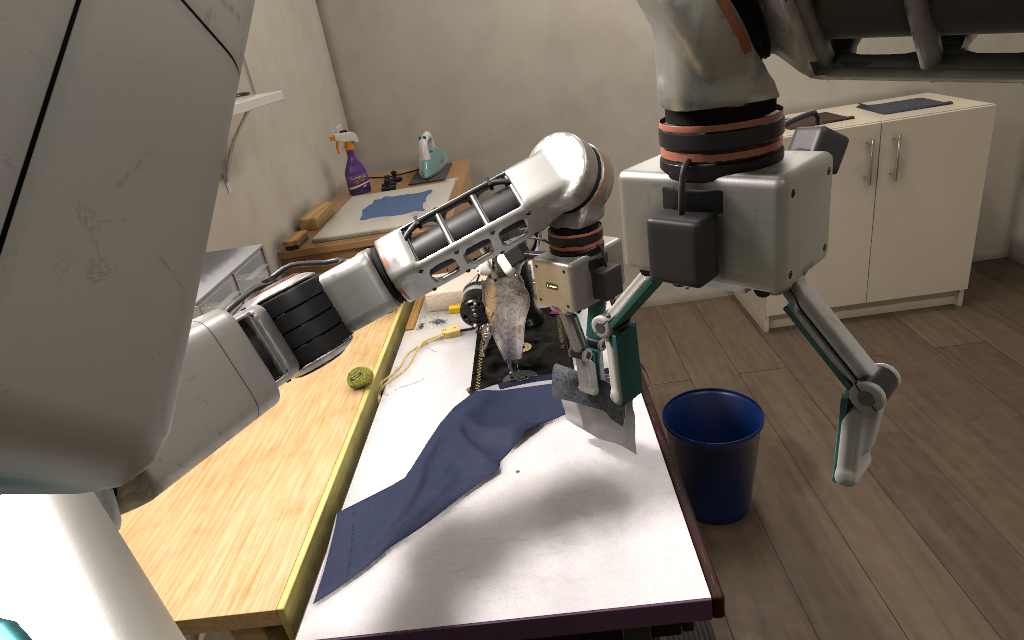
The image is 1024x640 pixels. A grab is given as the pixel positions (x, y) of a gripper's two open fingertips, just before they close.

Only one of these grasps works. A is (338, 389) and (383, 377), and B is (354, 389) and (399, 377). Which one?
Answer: A

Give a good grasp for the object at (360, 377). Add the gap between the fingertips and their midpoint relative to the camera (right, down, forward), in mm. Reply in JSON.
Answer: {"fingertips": [[342, 389], [379, 377]], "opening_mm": 67, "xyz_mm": [-266, 112, 1118]}

